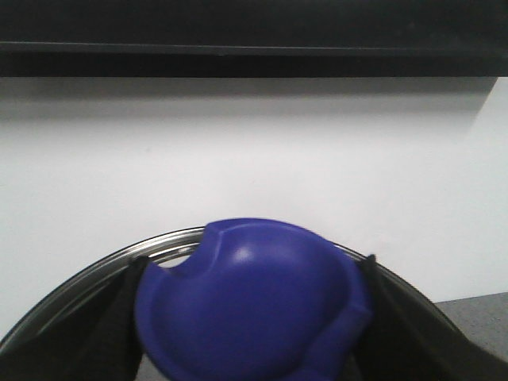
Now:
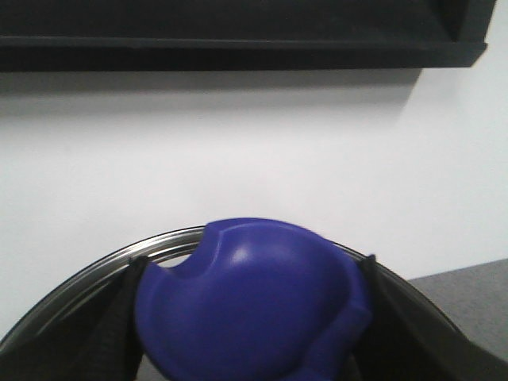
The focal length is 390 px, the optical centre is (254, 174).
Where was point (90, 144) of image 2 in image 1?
[164, 144]
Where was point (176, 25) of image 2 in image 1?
[258, 31]
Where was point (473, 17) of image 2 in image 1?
out of view
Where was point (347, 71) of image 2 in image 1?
[418, 79]
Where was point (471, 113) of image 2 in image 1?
out of view
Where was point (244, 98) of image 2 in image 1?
[312, 103]
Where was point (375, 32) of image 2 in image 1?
[455, 40]
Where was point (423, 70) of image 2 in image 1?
[498, 79]
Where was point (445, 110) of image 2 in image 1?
out of view
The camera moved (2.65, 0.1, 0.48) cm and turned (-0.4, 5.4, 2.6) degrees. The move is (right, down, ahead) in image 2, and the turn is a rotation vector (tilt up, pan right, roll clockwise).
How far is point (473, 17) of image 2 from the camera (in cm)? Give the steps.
In image 1: out of view, so can't triangulate
Estimated depth ≈ 33.9 cm
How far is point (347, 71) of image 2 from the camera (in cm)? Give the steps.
In image 1: (418, 79)
Lens distortion: small
Corrected for the turn = (418, 79) rotated by (0.4, -5.4, -2.6) degrees = (372, 73)
Shift in x = 372 - 347 = 25 px
Pixels from centre = 372 - 254 = 118 px
Depth = (focal length * move right - pixels from centre * move ahead) / shift = (390 * 2.65 - 118 * 0.48) / 25 = (1033.5 - 56.64) / 25 = 976.86 / 25 = 39.1 cm
